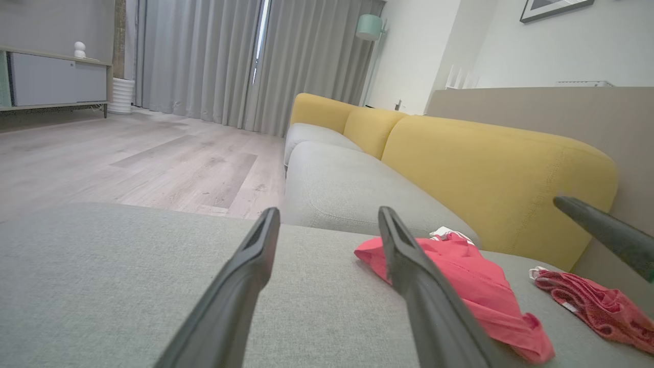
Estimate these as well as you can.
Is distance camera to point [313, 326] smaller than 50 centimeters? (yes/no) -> Yes.
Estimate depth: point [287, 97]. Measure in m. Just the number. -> 3.417
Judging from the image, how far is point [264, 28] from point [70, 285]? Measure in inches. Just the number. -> 144.0
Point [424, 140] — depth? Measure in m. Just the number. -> 1.258
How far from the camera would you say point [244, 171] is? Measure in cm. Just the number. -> 179.0
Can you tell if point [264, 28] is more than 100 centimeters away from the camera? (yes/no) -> Yes.
